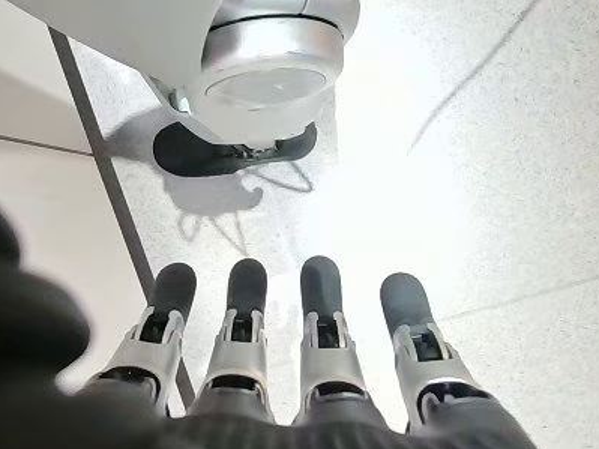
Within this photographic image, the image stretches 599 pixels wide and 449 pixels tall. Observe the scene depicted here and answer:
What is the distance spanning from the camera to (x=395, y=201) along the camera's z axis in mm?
519

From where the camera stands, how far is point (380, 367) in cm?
51.9

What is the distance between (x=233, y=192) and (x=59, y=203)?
0.663 ft

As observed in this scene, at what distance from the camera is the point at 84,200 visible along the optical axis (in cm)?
39.0

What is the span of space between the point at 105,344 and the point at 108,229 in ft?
0.431

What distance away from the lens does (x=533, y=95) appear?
52.1 centimetres

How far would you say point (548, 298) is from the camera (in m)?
0.519

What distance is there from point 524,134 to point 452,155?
0.075 m

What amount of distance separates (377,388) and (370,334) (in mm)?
66

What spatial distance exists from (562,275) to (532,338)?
0.248 ft

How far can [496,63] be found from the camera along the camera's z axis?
20.51 inches

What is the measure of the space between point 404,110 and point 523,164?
0.138 meters

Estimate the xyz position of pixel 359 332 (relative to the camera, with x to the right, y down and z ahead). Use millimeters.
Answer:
(70, 127, 519)

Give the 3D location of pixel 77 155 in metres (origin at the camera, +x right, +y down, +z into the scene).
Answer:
(-0.207, -0.065, 0.407)

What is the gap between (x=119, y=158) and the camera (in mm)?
494

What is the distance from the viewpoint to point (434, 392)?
0.278ft

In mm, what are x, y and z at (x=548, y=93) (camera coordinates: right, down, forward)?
(257, -133, 521)

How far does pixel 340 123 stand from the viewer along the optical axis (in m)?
0.515
